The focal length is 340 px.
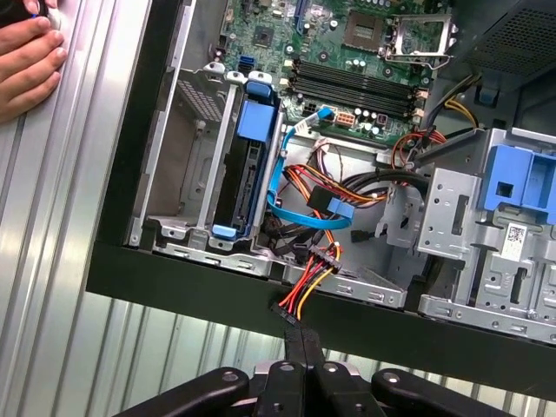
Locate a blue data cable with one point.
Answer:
[300, 219]

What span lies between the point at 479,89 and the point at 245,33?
0.275 meters

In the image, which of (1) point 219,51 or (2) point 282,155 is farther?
(1) point 219,51

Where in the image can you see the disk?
(249, 164)

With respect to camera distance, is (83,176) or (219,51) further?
(83,176)

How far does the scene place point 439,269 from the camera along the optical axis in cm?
25.6

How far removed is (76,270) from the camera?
15.90 inches

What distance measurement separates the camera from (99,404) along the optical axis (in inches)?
15.79

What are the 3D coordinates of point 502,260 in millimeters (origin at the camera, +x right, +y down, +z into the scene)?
(157, 33, 238)

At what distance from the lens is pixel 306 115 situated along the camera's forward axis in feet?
1.255

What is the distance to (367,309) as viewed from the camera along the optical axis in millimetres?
227

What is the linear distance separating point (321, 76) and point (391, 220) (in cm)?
17.6

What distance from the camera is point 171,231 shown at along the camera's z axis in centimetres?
24.4

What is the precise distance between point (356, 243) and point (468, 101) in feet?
0.685

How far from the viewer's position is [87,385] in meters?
0.402

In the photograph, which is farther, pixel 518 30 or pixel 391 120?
pixel 391 120

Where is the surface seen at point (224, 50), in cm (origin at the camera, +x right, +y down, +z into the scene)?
(-5.9, -17.9, 37.8)

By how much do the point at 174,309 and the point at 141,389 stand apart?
242 mm

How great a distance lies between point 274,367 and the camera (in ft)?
0.372
